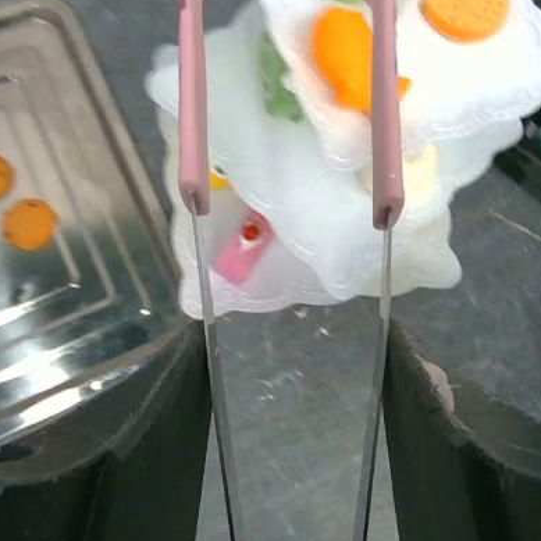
If this photo were mirrored left to right, would the round orange cookie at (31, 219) end up on the right half?
Answer:
yes
Laying a cloth over one half of the frame, left or right, which half leaves the round orange cookie covered?
Answer:
left
